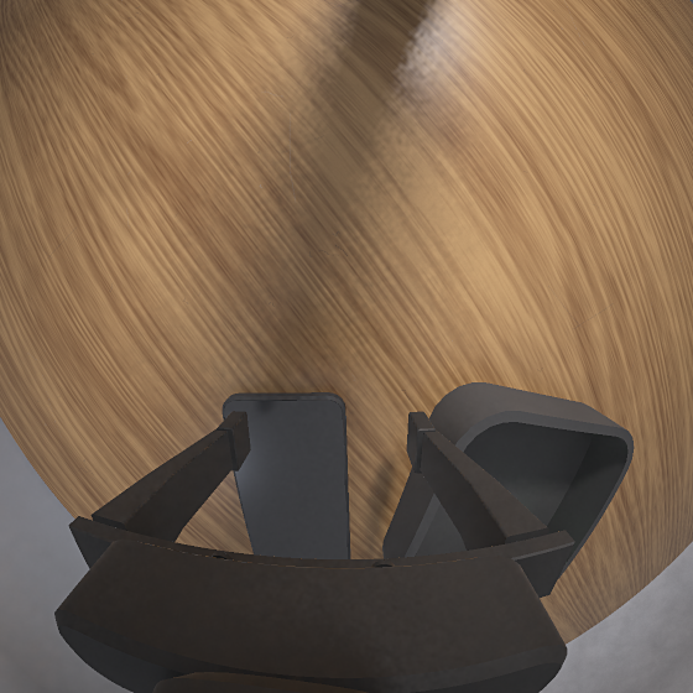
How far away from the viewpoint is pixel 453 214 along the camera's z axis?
0.162 metres

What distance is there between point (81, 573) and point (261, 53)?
70.2cm

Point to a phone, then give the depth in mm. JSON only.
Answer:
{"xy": [295, 474], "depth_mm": 186}

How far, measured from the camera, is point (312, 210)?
0.162 metres

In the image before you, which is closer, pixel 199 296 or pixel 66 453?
pixel 199 296

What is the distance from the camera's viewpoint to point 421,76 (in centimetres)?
14.4

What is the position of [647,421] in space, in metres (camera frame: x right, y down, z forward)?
(0.250, 0.062, 0.193)

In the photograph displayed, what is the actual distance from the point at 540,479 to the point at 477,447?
0.066 metres

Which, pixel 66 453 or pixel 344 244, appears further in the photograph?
pixel 66 453

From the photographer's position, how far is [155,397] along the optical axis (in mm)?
185

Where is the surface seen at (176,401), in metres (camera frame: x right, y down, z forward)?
(-0.105, 0.034, 0.185)

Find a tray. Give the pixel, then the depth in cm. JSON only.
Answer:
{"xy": [521, 462], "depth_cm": 19.2}

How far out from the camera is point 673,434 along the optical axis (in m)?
0.197

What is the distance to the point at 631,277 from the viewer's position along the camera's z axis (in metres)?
0.168

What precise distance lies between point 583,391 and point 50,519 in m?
0.729

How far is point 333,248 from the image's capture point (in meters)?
0.167

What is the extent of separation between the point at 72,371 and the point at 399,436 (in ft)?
0.751

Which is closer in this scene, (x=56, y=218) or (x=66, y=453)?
(x=56, y=218)

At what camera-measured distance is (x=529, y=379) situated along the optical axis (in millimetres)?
183
